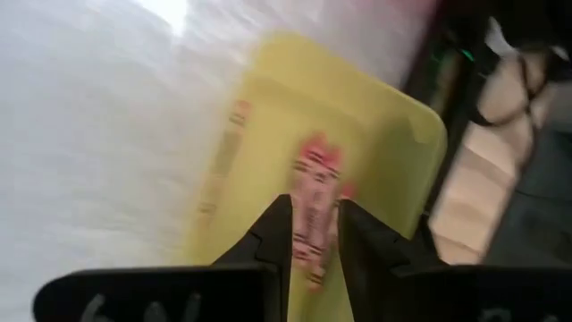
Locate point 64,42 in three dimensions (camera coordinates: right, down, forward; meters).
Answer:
(-0.124, -0.066, 0.158)

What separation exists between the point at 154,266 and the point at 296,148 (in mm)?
127

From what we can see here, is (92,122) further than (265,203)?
No

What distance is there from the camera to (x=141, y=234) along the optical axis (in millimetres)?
188

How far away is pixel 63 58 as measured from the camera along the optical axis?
0.159 m

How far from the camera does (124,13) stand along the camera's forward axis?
0.540ft

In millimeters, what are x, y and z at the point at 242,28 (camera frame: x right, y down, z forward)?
(-30, -87, 187)

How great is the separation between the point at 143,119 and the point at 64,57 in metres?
0.051

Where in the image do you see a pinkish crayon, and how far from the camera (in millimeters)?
(315, 193), 216 millimeters

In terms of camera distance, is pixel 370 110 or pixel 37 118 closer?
pixel 37 118

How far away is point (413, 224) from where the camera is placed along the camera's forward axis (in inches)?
6.95

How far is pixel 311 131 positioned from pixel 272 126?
3.0 centimetres

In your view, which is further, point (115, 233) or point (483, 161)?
point (483, 161)

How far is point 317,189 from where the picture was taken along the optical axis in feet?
0.708

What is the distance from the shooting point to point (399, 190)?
0.191 metres

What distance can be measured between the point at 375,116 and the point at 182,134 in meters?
0.144

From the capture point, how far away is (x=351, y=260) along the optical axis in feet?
0.285

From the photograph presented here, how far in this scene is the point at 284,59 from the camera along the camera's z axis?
0.201 m
